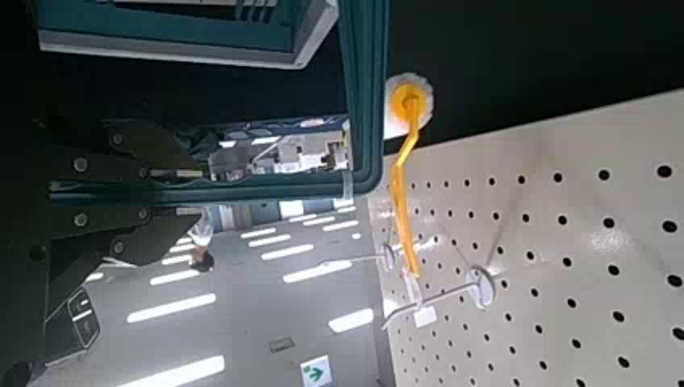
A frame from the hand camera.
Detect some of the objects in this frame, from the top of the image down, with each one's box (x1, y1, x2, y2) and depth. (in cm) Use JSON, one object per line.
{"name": "white pegboard", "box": [389, 92, 684, 387], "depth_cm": 22.3}
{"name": "metal pegboard hook", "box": [319, 243, 397, 273], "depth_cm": 46.6}
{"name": "metal pegboard hook", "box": [382, 266, 495, 331], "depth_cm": 31.1}

